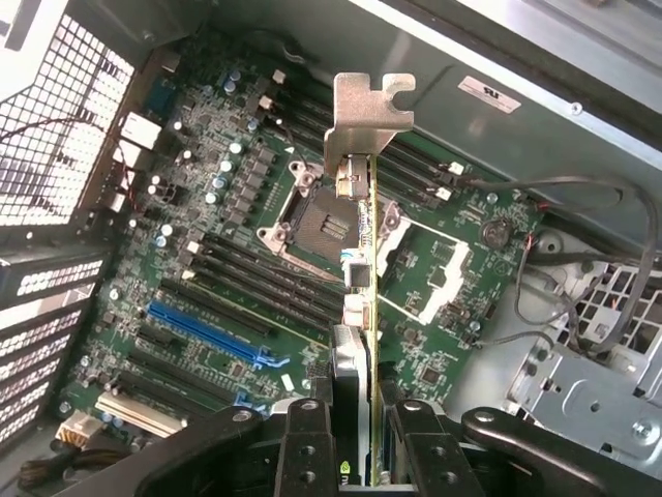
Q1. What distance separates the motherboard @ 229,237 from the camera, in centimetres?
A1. 31.0 cm.

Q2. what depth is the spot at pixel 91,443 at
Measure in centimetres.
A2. 30.8 cm.

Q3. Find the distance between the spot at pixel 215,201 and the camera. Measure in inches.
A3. 11.9 in.

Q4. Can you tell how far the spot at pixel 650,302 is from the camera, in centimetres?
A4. 26.8 cm.

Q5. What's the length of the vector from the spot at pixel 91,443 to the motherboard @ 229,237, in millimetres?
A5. 190 mm.

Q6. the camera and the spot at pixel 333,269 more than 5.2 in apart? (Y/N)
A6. Y.

